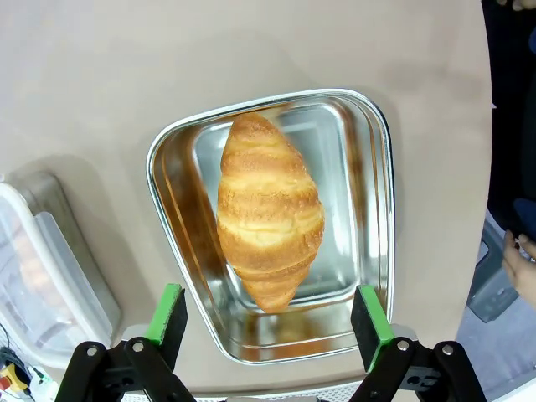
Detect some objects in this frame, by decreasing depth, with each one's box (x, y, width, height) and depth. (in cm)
- gray plastic stool: [466, 219, 52, 103]; 86.6 cm
- clear plastic container: [0, 183, 113, 185]; 21.2 cm
- silver metal tray: [147, 90, 247, 273]; 19.2 cm
- golden brown croissant: [217, 113, 108, 199]; 16.9 cm

